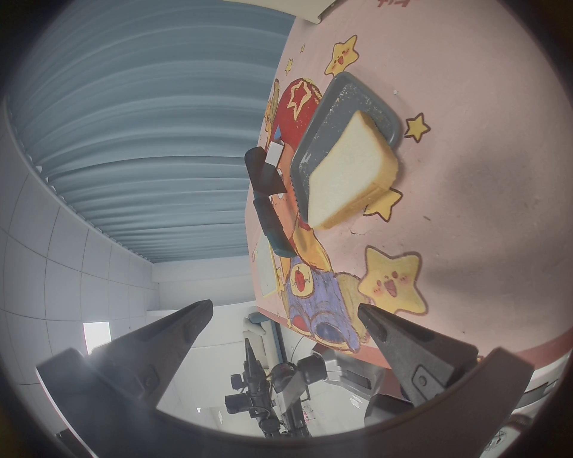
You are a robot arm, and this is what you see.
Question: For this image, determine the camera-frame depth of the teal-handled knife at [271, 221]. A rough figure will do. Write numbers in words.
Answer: Twenty-three centimetres.

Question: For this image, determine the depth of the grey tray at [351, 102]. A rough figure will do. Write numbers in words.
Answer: Twelve centimetres.

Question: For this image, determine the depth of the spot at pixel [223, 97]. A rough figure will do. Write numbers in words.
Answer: Sixty-seven centimetres.

